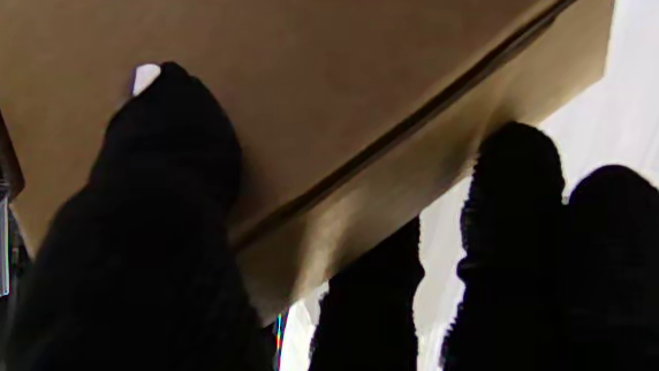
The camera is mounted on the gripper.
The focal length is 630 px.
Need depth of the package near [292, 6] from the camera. 11.9 cm
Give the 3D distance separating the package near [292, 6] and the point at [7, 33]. 7.3 cm
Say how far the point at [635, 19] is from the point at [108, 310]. 67.4 cm
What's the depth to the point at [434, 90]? 10.3 cm
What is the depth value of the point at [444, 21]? 10.8 cm
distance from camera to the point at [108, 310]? 6.4 cm
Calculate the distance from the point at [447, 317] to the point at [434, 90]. 68.1 cm
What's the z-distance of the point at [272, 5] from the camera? 12.1 cm
